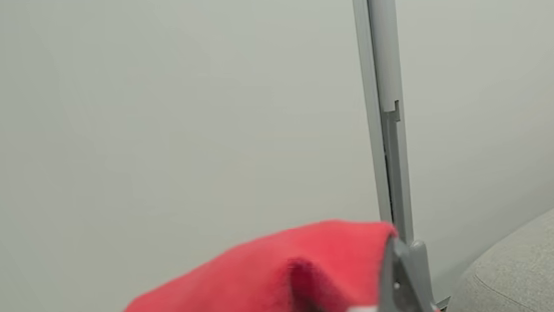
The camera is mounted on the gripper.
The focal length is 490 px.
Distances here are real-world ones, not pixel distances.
The Euclidean distance from the spot at pixel column 284, row 22 to the spot at pixel column 305, row 121 measures 13.4 centimetres.
Relative to the camera, the spot at pixel column 92, row 134 sits at a depth of 59.1 centimetres.
Of the spot at pixel column 305, row 121 and the spot at pixel column 41, row 106, the camera is closer to the spot at pixel column 41, row 106.
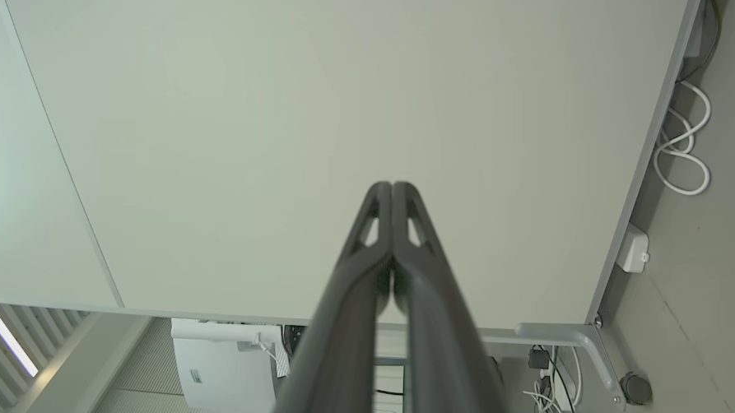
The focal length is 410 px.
The Euclidean distance from the spot at pixel column 223, row 132 to the spot at pixel column 532, row 212 measures 64.6 centimetres.
Relative to the camera, the spot at pixel column 561, row 410 sits at a depth of 134.1 centimetres.
Of the spot at pixel column 223, row 132 and the spot at pixel column 118, row 275, the camera is closer to the spot at pixel column 223, row 132.
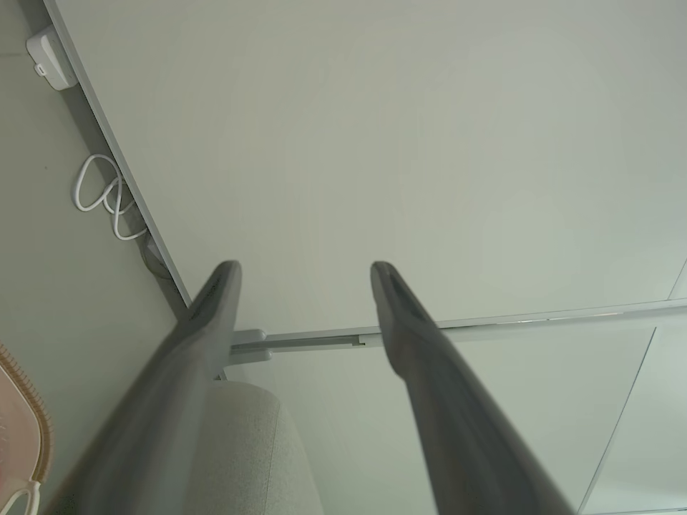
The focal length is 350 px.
The Euclidean distance from the spot at pixel column 301, row 103 to the spot at pixel column 578, row 39 measures 47.5 centimetres.
Relative to the camera, the spot at pixel column 301, row 103 sits at a depth of 62.7 centimetres.
Of the spot at pixel column 150, row 195 and the spot at pixel column 226, row 24, the camera is closer to the spot at pixel column 226, row 24.
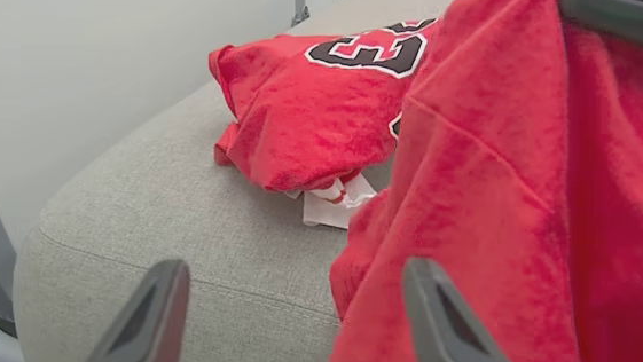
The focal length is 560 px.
The Euclidean distance from the spot at pixel column 536, row 278 to the spot at pixel column 598, row 288 measures 2.1 centimetres.
Relative to the camera, the spot at pixel column 536, row 278 sits at a depth of 12.8 centimetres.
Of the spot at pixel column 65, row 80 and the spot at pixel column 526, row 187, the camera is closer to the spot at pixel column 526, row 187.
